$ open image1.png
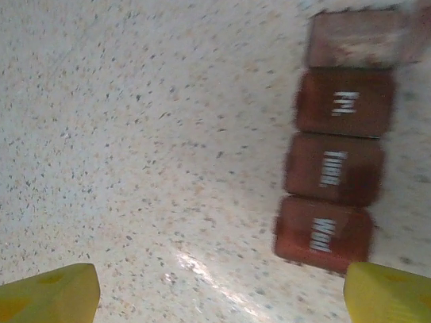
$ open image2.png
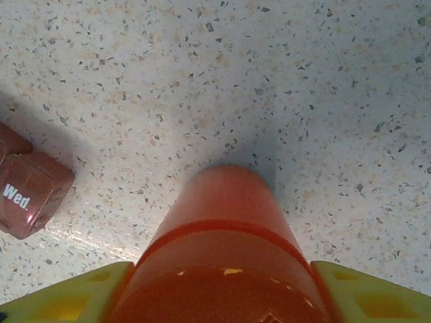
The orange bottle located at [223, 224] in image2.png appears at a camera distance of 7.9 cm.
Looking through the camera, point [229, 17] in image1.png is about 18.5 cm away.
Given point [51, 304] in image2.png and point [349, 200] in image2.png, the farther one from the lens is point [349, 200] in image2.png.
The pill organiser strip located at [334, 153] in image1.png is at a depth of 13.2 cm.
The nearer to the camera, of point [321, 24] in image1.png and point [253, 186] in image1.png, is point [321, 24] in image1.png.
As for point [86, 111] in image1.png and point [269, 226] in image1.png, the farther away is point [86, 111] in image1.png.
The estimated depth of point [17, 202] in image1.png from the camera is 25.1 cm.
